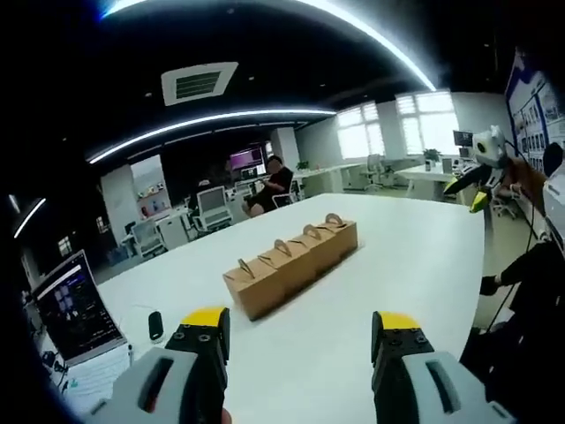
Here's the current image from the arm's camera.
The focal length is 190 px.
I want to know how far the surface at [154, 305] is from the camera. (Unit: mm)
420 mm
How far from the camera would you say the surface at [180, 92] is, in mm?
1604 mm
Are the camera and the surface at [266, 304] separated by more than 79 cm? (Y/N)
N
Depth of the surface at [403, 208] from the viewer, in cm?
78.2 cm
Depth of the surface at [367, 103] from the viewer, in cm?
415.4 cm
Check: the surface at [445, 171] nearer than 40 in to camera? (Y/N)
N
